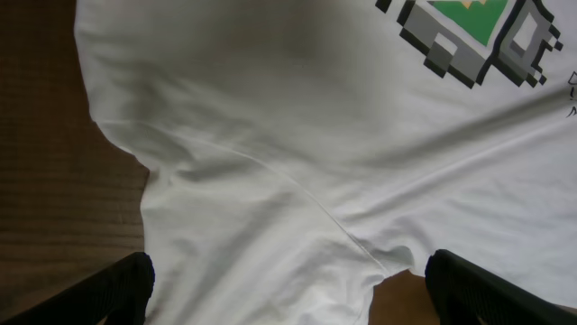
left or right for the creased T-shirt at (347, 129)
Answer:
Right
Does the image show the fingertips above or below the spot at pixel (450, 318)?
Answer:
Above
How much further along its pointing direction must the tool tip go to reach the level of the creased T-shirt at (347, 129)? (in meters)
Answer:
0.113 meters
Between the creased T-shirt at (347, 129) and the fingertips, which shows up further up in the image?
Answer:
The creased T-shirt at (347, 129)
